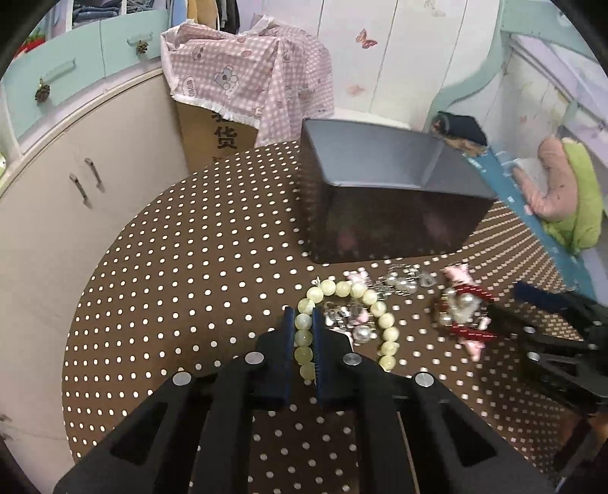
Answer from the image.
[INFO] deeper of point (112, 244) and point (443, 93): point (443, 93)
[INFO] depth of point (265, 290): 0.149 meters
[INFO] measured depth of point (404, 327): 0.140 meters
